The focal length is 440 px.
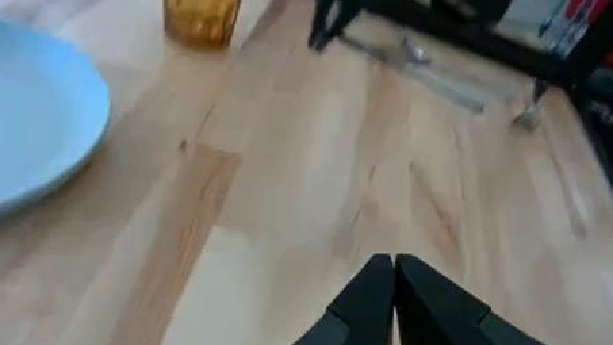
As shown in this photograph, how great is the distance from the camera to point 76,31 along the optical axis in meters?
0.403

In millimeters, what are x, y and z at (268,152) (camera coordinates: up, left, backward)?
(16, 29, -355)

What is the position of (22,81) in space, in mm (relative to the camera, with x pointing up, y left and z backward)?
(64, 202, -339)

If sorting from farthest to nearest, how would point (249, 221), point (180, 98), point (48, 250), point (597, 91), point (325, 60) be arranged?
point (597, 91) → point (325, 60) → point (180, 98) → point (249, 221) → point (48, 250)

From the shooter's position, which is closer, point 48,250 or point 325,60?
point 48,250

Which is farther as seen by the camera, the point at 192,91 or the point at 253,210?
the point at 192,91

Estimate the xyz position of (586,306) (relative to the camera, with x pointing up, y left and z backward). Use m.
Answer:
(-0.106, -0.223, -0.320)

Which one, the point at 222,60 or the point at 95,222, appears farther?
the point at 222,60

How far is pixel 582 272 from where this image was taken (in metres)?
0.347

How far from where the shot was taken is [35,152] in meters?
0.297

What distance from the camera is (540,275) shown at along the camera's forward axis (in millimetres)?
332

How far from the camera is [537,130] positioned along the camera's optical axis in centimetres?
50.1

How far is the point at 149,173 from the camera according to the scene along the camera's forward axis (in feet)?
1.018

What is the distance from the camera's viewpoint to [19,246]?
25.2 cm

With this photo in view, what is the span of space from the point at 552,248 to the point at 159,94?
35.8 centimetres

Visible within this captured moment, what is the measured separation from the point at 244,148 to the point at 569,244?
29.7cm

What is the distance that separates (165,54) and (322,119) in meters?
0.151

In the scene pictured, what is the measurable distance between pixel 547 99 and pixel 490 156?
21.3cm

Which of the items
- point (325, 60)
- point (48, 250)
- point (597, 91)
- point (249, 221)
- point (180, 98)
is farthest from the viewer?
point (597, 91)

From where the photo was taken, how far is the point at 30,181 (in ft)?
0.839

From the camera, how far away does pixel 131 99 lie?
1.178 ft

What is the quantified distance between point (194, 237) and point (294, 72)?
8.82 inches

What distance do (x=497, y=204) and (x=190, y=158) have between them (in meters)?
0.265
